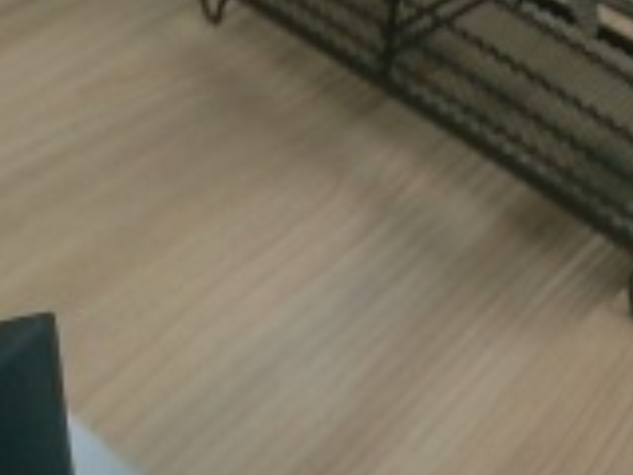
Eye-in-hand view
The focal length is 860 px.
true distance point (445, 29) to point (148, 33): 115 millimetres
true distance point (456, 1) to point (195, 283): 172 millimetres
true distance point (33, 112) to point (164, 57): 52 millimetres
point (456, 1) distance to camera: 358 millimetres
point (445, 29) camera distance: 347 millimetres
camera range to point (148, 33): 342 millimetres
